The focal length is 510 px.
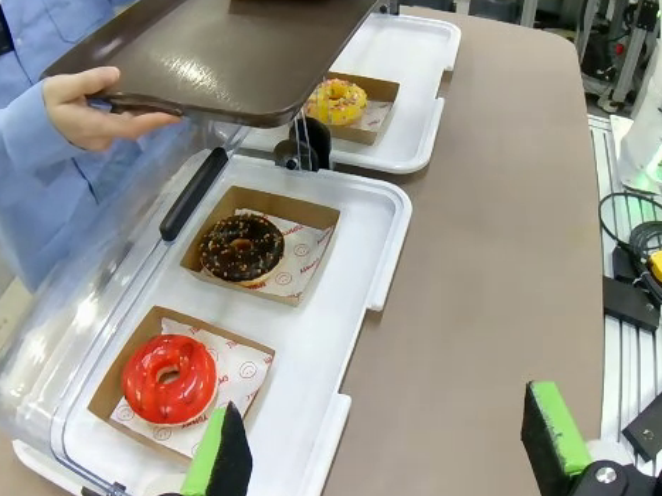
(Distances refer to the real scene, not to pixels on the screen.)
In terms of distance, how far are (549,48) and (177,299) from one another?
32.83 inches

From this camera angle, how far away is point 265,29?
0.510m

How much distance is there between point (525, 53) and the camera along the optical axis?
0.887 meters

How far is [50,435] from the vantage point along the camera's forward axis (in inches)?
10.82

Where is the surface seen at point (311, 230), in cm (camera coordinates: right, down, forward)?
(-2.3, -2.1, 59.5)

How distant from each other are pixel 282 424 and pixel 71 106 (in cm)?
34.1

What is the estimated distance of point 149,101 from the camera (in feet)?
1.375

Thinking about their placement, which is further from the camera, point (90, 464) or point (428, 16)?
point (428, 16)

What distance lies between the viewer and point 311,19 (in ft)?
1.716

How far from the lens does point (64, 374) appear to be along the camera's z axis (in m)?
0.292

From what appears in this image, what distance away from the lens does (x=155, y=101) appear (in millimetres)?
418

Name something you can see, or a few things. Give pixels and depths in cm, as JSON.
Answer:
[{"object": "tray", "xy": [226, 43], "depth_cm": 49.3}]

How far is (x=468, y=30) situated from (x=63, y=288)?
0.889 meters

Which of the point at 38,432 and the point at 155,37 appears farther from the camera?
the point at 155,37

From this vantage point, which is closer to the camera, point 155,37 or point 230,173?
point 155,37

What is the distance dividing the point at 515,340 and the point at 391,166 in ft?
0.870

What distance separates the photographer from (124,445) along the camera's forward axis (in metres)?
0.432

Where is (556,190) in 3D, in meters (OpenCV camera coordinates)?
(0.304, -0.078, 0.647)
